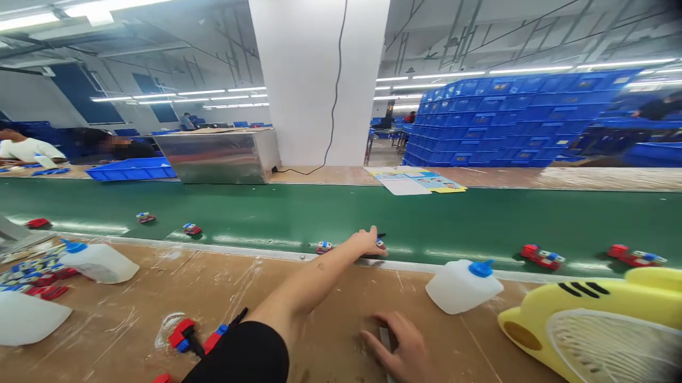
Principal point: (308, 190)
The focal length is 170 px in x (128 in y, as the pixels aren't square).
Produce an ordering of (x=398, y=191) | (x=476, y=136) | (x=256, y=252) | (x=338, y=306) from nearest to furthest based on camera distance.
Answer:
(x=338, y=306) < (x=256, y=252) < (x=398, y=191) < (x=476, y=136)

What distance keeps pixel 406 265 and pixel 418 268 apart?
2.9 centimetres

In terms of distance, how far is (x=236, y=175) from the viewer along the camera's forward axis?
3.482 feet

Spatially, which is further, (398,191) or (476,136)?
(476,136)

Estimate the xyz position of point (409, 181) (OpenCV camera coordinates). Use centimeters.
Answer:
(61.3, -7.2, 101.2)

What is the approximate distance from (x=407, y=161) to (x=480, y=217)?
852 millimetres

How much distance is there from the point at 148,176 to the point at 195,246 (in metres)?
1.166

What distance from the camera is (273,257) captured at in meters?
0.514

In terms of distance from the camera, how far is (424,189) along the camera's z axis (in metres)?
0.928

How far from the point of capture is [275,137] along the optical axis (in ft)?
3.923

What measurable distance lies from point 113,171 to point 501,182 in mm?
2774

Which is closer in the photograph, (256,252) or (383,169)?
(256,252)

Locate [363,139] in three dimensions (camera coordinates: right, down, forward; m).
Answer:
(0.373, -0.460, 1.138)

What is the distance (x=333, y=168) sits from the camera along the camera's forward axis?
4.169ft

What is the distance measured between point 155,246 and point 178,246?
92mm

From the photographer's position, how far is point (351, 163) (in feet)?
4.160

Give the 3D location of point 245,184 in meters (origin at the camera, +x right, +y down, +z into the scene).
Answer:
(-0.421, -0.054, 1.104)

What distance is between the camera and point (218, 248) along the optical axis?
22.58 inches

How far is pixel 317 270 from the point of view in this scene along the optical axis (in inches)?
11.64

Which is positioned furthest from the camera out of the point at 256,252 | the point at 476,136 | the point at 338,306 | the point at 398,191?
the point at 476,136

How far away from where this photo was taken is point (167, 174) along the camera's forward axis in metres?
1.262

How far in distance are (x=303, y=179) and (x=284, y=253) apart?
0.689m

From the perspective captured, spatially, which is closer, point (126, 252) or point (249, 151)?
point (126, 252)
